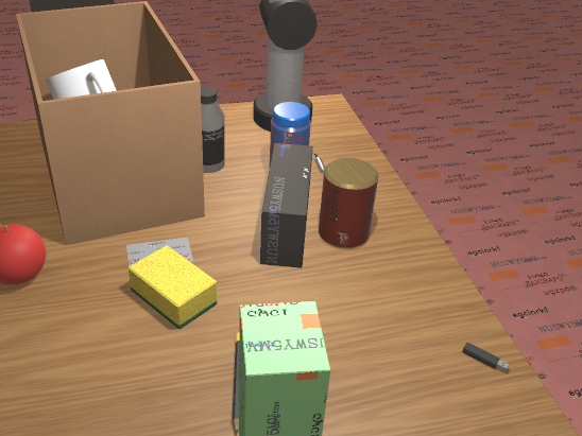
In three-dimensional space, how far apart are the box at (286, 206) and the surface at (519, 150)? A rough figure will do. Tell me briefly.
About 213 cm, straight-line.
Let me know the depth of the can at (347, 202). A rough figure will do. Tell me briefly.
That's 90 cm.
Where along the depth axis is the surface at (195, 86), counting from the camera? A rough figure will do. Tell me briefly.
It's roughly 86 cm from the lens.
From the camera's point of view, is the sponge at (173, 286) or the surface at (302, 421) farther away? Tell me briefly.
the sponge at (173, 286)
